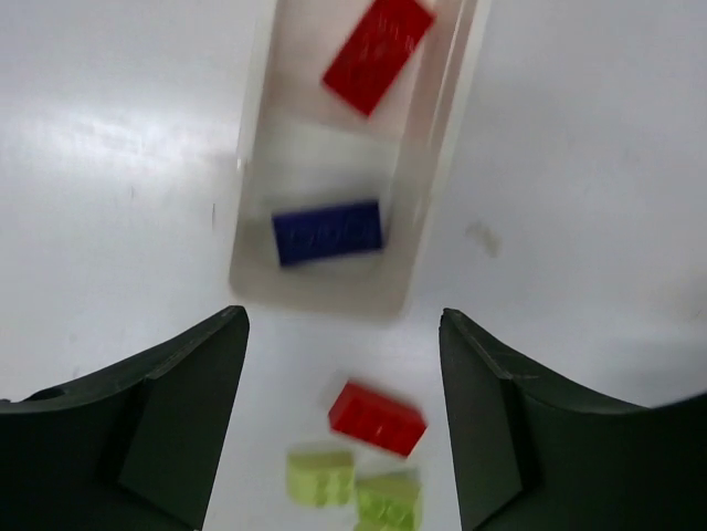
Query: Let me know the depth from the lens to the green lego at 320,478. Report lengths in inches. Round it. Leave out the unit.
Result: 12
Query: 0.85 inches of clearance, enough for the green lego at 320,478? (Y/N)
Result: N
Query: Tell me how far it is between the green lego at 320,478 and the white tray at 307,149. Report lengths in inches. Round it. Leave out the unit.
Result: 9
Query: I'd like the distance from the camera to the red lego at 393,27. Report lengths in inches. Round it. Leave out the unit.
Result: 8
